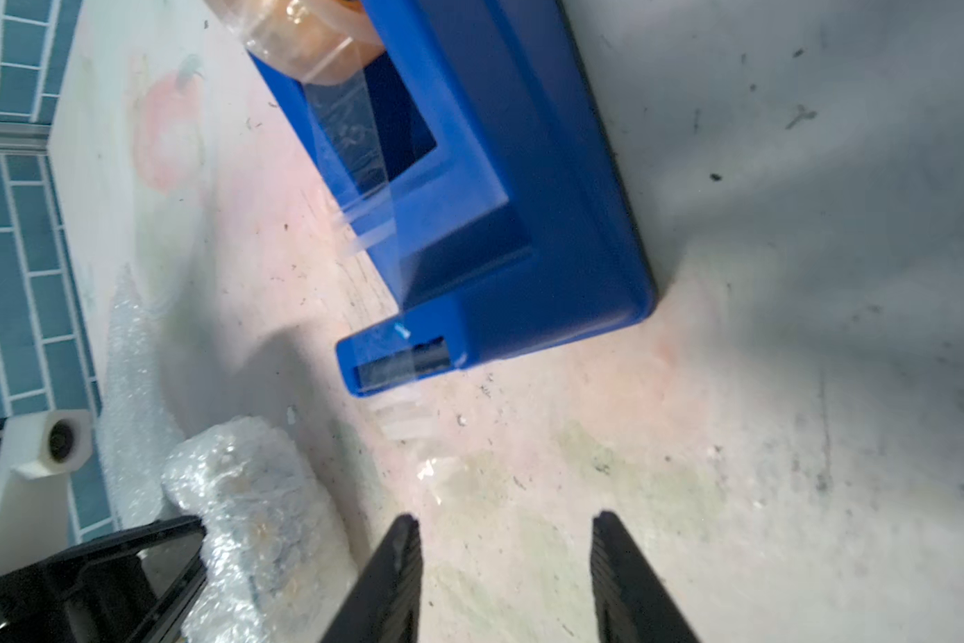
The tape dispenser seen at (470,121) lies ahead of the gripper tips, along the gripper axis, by 0.04 m.
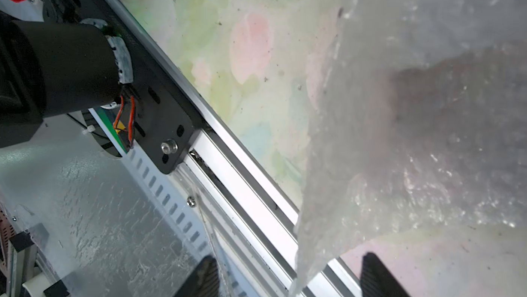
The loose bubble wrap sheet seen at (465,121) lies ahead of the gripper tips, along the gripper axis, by 0.05 m.
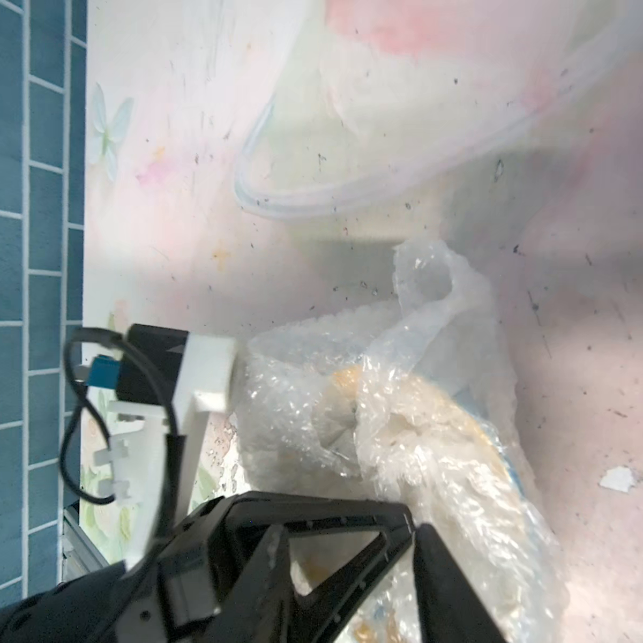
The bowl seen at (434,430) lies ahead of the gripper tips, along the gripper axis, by 0.04 m.
